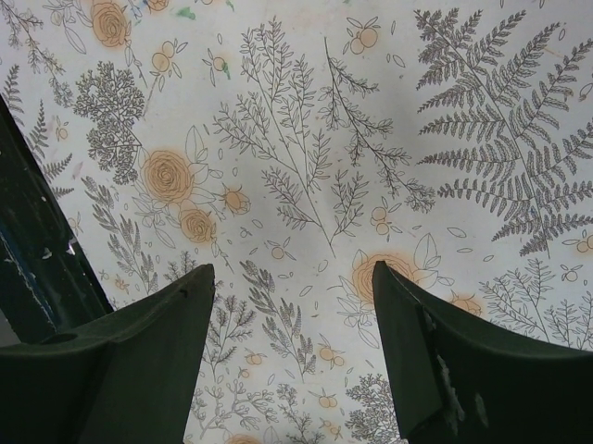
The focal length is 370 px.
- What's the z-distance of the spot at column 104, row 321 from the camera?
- approximately 8.9 centimetres
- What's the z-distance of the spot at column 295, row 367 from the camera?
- approximately 29.3 centimetres
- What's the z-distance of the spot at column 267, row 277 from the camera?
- approximately 27.3 centimetres
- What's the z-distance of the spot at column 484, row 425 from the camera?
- approximately 6.5 centimetres
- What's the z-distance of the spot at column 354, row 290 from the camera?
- approximately 25.9 centimetres
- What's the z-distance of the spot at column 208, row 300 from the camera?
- approximately 14.1 centimetres
